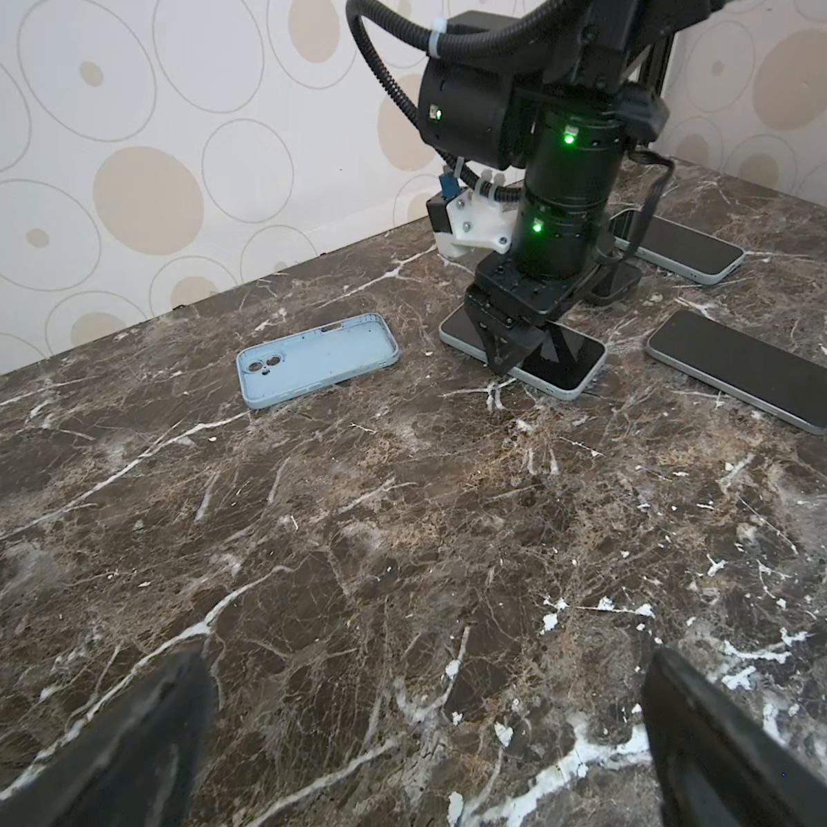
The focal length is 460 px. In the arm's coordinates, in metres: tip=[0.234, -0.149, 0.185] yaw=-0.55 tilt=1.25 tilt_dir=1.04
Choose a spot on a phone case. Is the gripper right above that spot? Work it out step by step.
Phone case: pixel (318, 357)
Going straight down, the gripper lands at: (453, 811)
Offset right in the image ≈ -0.114 m
Offset up in the image ≈ 0.329 m
Image right, in the arm's axes = (cos(yaw), sin(yaw)) = (cos(-0.55), sin(-0.55)) = (0.853, -0.523)
Image up, in the arm's axes = (-sin(yaw), cos(yaw)) = (0.523, 0.853)
Move = offset right · image right + offset up · image up = -0.114 · (0.853, -0.523) + 0.329 · (0.523, 0.853) = (0.075, 0.340) m
Goal = tip + move = (0.234, -0.149) + (0.075, 0.340) = (0.309, 0.191) m
Length of the move = √(0.075² + 0.340²) = 0.348 m
Lined up (within 0.02 m)? 0.348 ≥ 0.02, so no
